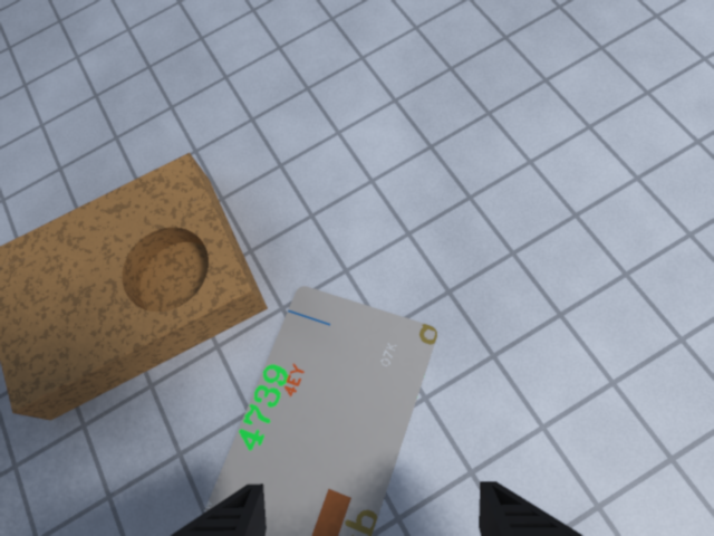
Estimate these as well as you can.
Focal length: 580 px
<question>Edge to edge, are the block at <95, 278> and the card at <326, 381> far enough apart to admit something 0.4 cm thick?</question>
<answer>Yep.</answer>
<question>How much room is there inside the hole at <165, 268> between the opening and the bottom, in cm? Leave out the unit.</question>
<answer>1.3</answer>
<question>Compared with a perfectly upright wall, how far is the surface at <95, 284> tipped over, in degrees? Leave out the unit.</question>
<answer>90</answer>
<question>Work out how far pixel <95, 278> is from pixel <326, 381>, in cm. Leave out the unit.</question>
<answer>8.9</answer>
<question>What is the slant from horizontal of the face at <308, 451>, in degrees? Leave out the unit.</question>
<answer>0</answer>
